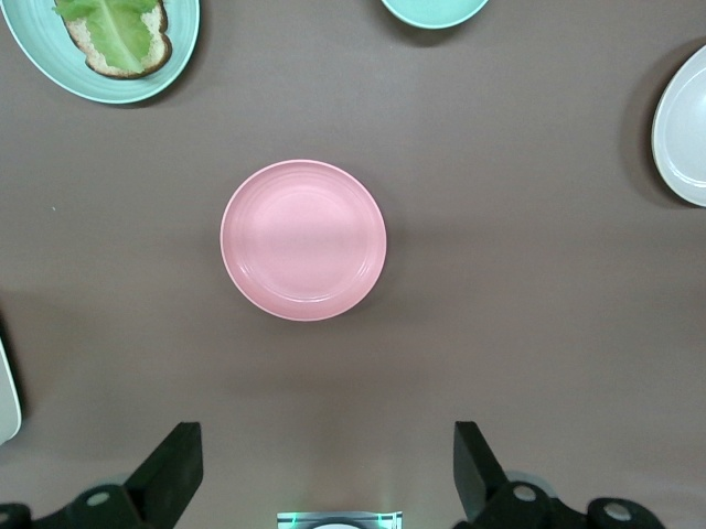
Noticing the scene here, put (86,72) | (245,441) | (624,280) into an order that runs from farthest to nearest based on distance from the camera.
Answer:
(245,441) > (624,280) > (86,72)

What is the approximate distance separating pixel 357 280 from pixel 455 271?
126 mm

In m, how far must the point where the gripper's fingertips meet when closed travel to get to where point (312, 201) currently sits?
0.388

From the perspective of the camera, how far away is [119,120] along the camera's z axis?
49.2 cm

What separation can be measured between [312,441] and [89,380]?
0.322 metres

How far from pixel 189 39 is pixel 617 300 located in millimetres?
615

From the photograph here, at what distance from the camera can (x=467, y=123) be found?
50.0 cm

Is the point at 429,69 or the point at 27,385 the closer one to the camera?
the point at 429,69

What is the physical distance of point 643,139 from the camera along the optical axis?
0.508m

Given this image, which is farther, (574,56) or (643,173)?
(643,173)

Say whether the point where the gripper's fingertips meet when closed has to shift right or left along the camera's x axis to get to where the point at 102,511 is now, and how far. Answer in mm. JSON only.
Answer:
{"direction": "left", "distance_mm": 49}

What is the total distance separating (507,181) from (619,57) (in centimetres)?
18.0

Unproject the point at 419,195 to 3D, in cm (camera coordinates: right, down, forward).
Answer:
(7.7, -9.0, 52.4)

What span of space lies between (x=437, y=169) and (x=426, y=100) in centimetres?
7.9

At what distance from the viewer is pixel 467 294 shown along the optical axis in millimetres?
561

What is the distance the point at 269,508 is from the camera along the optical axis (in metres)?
0.658

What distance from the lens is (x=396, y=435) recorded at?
2.041ft

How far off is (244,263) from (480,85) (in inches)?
13.87

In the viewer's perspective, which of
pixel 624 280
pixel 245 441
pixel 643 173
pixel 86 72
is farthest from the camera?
pixel 245 441

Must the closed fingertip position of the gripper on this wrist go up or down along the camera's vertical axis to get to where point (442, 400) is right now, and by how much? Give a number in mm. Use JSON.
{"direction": "down", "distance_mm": 124}

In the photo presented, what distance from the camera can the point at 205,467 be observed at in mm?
633

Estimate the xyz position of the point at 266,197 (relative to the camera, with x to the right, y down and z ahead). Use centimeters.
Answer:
(-10.9, -8.7, 51.9)

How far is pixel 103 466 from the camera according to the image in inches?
24.76

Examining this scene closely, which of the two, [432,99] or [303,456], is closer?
[432,99]

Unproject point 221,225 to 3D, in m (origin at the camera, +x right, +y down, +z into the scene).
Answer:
(-0.160, -0.052, 0.506)

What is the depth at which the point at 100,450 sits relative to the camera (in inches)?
24.43

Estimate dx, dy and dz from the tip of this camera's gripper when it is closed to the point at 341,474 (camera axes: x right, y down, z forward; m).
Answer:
(-0.012, 0.247, 0.476)
